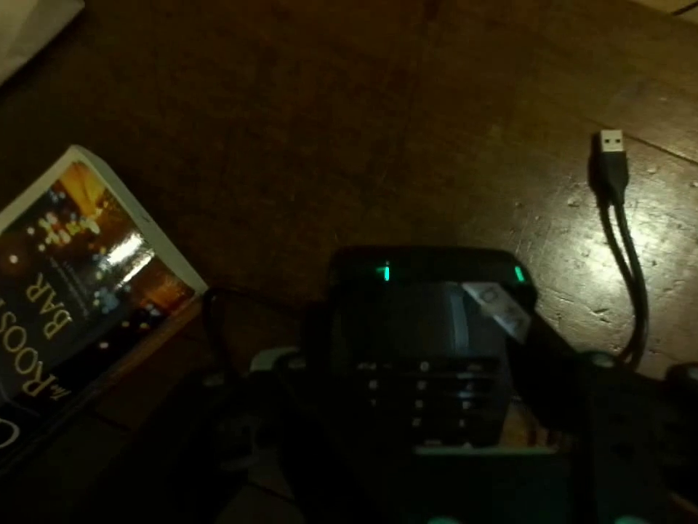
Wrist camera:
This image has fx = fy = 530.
depth check: the point at (390, 107) beyond the point at (597, 364)?
yes

Estimate how far from the lens the point at (111, 41) is.
30.8 cm

From the camera, how far is the point at (564, 84)?
30.2 cm

The point at (523, 81) to the point at (94, 412), how far?
30.9 cm

What is the distance between the camera and the point at (523, 81)?
30.2 cm

Estimate the camera's range to the point at (54, 498).
30.6 cm

What's the distance between the point at (390, 107) and the point at (597, 364)?
21.2 cm

I'd like the distance from the camera to the point at (94, 412).
30.4 cm

